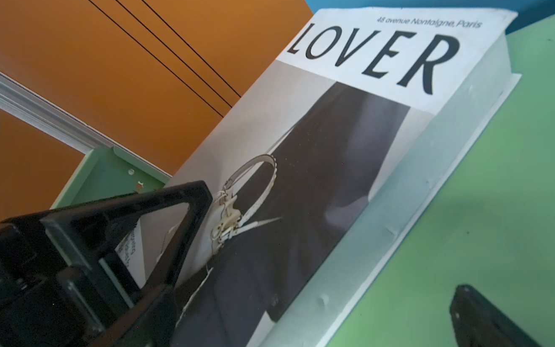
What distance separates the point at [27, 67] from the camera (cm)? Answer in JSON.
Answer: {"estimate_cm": 58.0}
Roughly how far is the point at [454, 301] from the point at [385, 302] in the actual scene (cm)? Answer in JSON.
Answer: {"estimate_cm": 4.8}
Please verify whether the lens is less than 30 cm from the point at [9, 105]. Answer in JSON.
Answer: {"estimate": false}
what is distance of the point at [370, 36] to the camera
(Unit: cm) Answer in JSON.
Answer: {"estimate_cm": 18.1}
